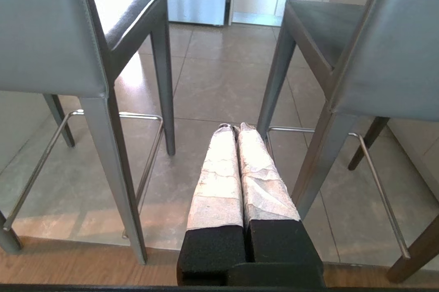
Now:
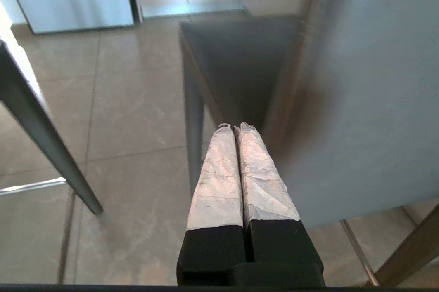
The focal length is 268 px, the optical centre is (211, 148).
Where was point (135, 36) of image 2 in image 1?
[221, 35]
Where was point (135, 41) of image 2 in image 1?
[221, 39]
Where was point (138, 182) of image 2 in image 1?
[206, 141]
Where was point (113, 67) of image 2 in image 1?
[200, 55]
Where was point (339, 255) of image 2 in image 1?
[376, 240]
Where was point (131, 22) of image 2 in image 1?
[221, 24]
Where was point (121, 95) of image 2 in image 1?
[203, 76]
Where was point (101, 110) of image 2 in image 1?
[185, 84]
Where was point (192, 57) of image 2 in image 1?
[292, 18]
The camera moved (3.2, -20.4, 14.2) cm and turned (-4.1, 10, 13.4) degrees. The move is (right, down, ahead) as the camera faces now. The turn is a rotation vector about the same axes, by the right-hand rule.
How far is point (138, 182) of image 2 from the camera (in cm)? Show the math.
Match in image 1: (206, 141)
Lens distortion: small
Corrected for the turn = (206, 141) rotated by (4.1, -10, -13.4) degrees = (155, 128)
Parallax in y = 128 − 182 = -54 px
Pixels from centre = 128 − 148 = -20 px
Depth = (focal length × move down − pixels from centre × move ahead) ÷ parallax = (268 × (-20.4) − (-20) × 14.2) ÷ (-54) = (-5467.2 − (-284)) ÷ (-54) = -5183.2 ÷ (-54) = 96.0 cm
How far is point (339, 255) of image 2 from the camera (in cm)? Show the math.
Match in image 1: (376, 240)
Lens distortion: small
Corrected for the turn = (376, 240) rotated by (4.1, -10, -13.4) degrees = (328, 181)
Parallax in y = 181 − 255 = -74 px
Pixels from centre = 181 − 148 = 33 px
Depth = (focal length × move down − pixels from centre × move ahead) ÷ parallax = (268 × (-20.4) − 33 × 14.2) ÷ (-74) = (-5467.2 − 468.6) ÷ (-74) = -5935.8 ÷ (-74) = 80.2 cm
